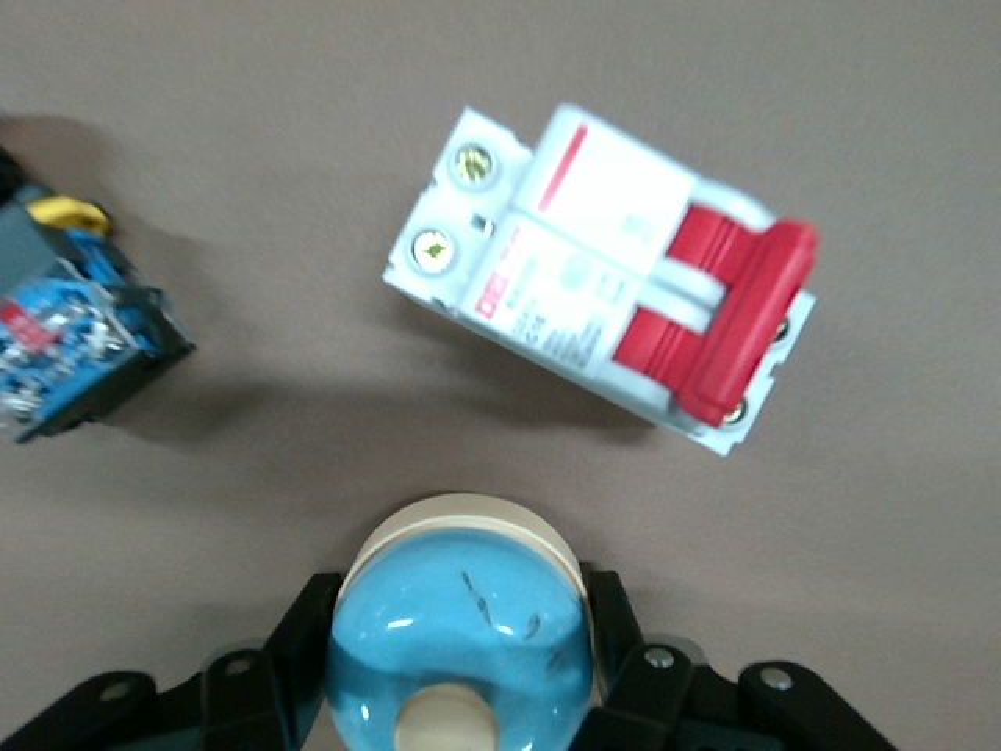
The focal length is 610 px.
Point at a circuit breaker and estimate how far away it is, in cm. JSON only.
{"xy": [627, 273], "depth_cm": 9.0}
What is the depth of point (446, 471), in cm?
15.5
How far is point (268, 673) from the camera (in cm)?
11.0
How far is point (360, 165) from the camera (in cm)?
15.0
